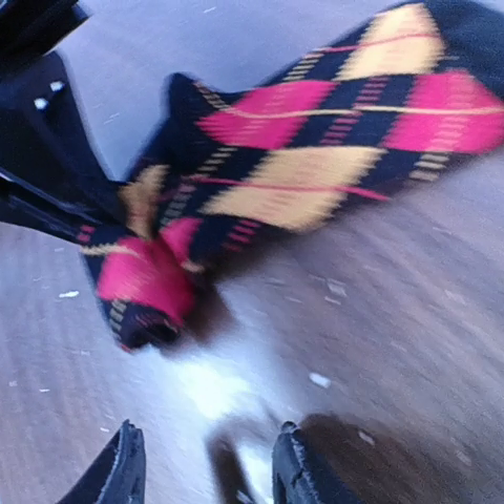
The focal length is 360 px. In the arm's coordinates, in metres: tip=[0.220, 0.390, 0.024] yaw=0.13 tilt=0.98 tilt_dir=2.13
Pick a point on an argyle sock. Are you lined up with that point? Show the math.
Argyle sock: pixel (424, 88)
Going straight down, the gripper lands at: (234, 436)
Error right in the image ≈ 0.088 m
Error up in the image ≈ 0.103 m
Image right, in the arm's axes = (cos(yaw), sin(yaw)) = (cos(0.13), sin(0.13)) = (0.992, 0.130)
Image up, in the arm's axes = (-sin(yaw), cos(yaw)) = (-0.130, 0.992)
Move = error right × image right + error up × image up = 0.088 × (0.992, 0.130) + 0.103 × (-0.130, 0.992) = (0.074, 0.114) m
Goal = tip + move = (0.220, 0.390) + (0.074, 0.114) = (0.294, 0.504) m
Distance to move = √(0.074² + 0.114²) = 0.136 m
Lined up (within 0.02 m)? 0.136 ≥ 0.02, so no
